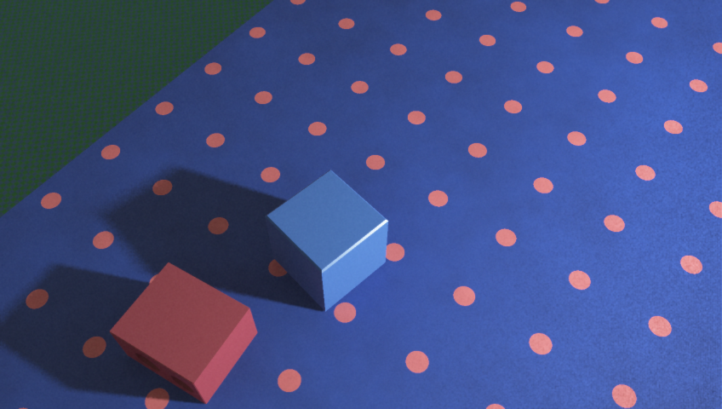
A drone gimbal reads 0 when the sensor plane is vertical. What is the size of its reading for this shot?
56 degrees

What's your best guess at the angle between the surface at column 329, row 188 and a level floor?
0 degrees

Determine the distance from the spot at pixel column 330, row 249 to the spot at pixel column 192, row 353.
0.102m

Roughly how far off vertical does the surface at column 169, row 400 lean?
90 degrees

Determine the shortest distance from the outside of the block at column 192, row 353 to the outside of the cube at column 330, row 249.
0.043m

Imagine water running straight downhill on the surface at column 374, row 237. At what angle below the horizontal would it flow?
89 degrees

